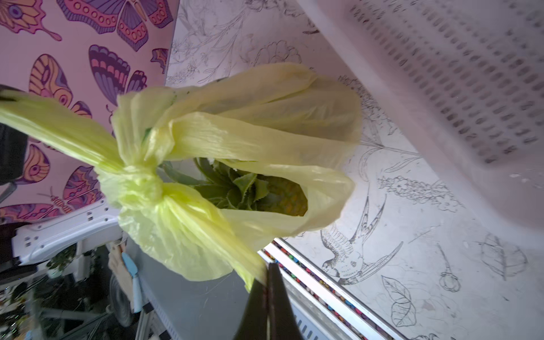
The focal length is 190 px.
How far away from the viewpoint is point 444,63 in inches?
8.97

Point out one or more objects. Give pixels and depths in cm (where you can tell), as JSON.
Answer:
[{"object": "pineapple", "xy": [250, 191]}, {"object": "knot", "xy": [133, 180], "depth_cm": 10.1}]

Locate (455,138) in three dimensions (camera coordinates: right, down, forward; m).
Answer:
(0.223, -0.031, 0.226)

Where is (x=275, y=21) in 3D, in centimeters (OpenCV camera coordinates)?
(1.5, -24.9, 35.1)

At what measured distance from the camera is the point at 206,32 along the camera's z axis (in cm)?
45.4

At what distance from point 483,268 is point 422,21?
285 mm

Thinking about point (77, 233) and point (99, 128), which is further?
point (77, 233)

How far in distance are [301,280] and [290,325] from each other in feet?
1.080

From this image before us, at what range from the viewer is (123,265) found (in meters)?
0.736

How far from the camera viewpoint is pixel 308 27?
0.319 metres

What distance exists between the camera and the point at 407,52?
0.807ft

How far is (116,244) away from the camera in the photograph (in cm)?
77.5

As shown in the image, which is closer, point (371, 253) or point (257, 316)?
point (257, 316)

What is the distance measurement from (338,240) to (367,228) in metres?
0.050

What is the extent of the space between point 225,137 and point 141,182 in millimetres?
50

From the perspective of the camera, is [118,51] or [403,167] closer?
[403,167]

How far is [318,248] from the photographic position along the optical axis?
330 mm

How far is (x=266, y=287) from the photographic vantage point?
3.05 inches
